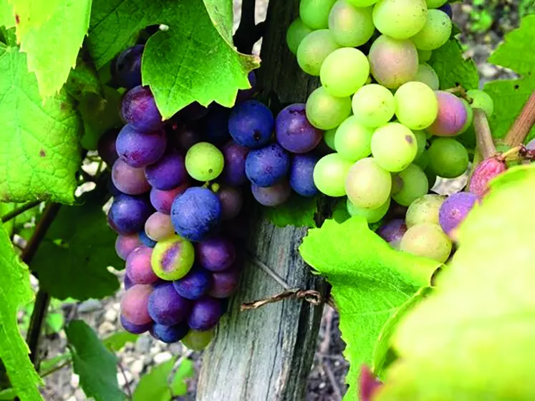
[INFO] the purple grape @ x=196, y=213 est. width: 0.6 inches
[INFO] the green grape @ x=427, y=242 overall length: 0.6 inches
[INFO] the green leaf @ x=362, y=283 depth value: 11.9 inches
